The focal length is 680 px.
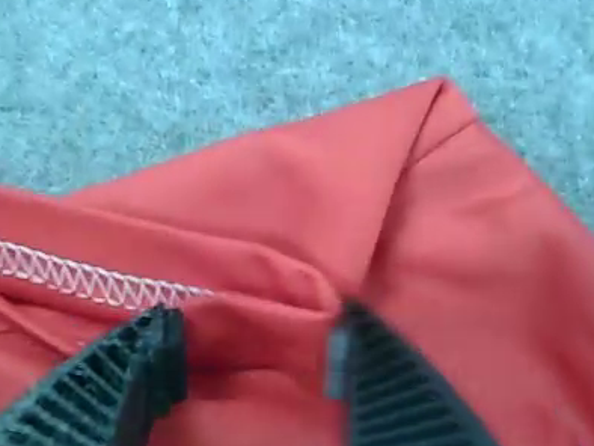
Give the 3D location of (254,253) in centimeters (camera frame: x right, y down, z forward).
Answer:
(-0.8, 0.6, 13.0)

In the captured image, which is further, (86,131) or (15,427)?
(86,131)

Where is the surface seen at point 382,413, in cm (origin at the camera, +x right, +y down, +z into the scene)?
(1.2, 2.8, 10.1)

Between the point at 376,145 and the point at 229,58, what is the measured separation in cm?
3.8

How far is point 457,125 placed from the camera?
14.0 centimetres

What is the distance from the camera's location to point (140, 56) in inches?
5.82

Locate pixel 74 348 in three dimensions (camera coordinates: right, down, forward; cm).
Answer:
(-4.3, 2.4, 12.8)

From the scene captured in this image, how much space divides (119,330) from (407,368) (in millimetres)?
49

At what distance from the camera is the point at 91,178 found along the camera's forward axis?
0.143 meters

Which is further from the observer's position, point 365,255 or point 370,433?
point 365,255

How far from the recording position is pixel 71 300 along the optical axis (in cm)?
13.0

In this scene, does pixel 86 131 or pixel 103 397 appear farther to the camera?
pixel 86 131

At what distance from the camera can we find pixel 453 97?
0.142m

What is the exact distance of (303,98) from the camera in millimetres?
148

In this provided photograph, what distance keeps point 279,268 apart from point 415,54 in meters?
0.057

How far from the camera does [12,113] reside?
0.145 meters

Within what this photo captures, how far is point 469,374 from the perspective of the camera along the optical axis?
0.134 metres

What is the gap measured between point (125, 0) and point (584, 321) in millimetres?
114

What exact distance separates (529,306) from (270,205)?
0.052 metres

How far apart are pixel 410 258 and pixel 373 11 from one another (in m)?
0.056

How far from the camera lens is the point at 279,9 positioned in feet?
0.495
